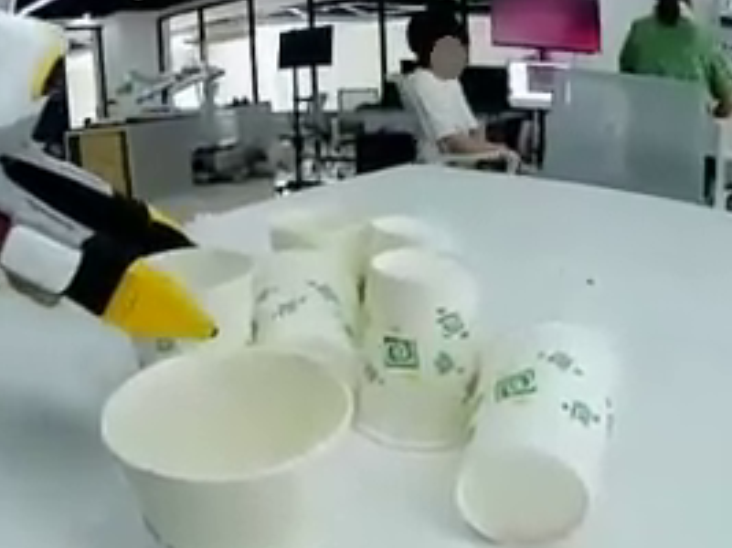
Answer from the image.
The single upright cup at column 228, row 486 lies at roughly 5.2 inches from the camera.
The depth at the spot at pixel column 113, row 308 is 8.7 inches.
Between the spot at pixel column 105, row 12 and the spot at pixel column 1, row 357, the one more in the foreground is the spot at pixel column 1, row 357.
The range from the camera to the spot at pixel column 100, row 130 is 184.2 inches.
